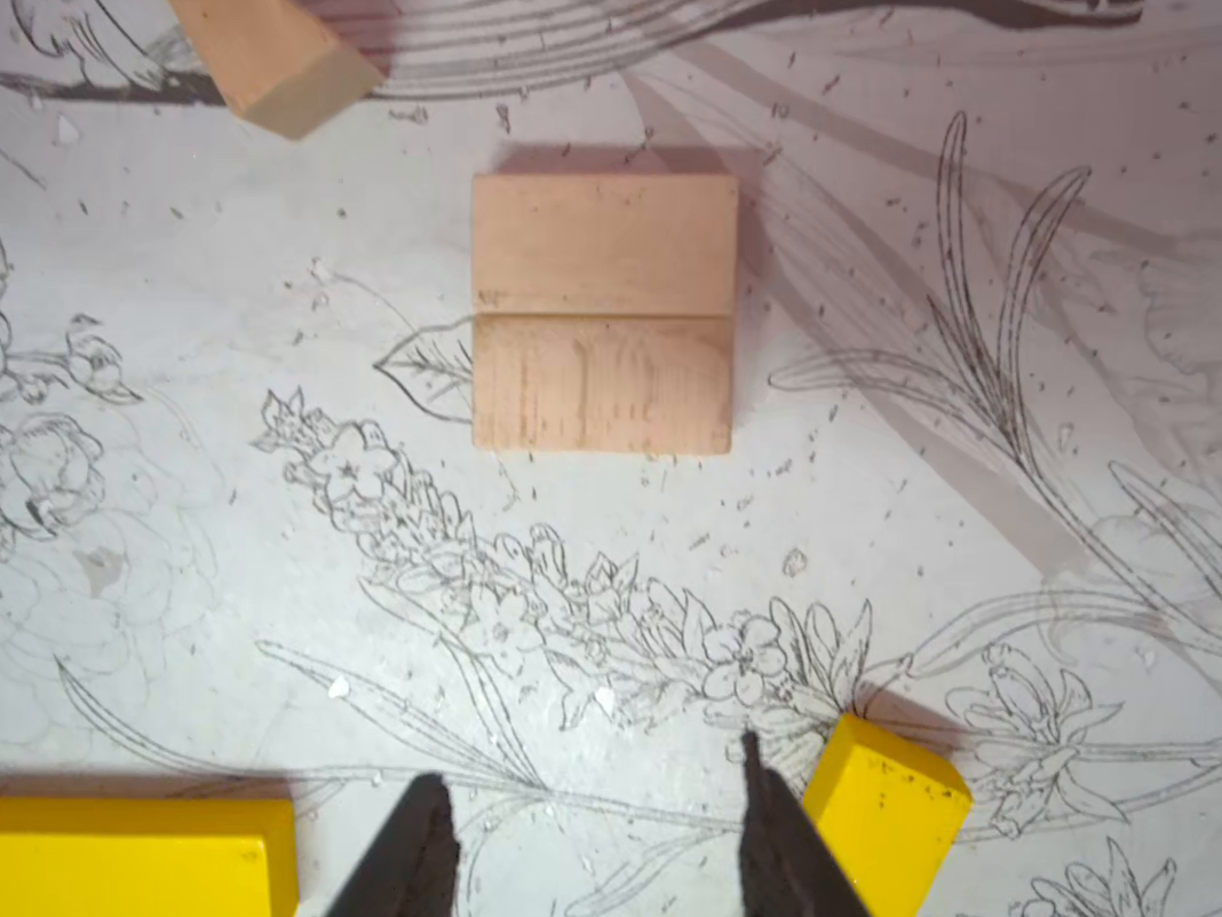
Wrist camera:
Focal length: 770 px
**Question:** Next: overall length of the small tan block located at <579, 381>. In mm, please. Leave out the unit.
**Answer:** 59

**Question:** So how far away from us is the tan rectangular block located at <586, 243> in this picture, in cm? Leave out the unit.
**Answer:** 17.3

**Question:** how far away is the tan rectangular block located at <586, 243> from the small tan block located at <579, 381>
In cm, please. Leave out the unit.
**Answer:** 2.9

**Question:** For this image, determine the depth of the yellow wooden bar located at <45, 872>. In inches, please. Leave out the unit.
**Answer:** 7.7

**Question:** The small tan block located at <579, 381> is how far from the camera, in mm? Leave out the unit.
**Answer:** 176

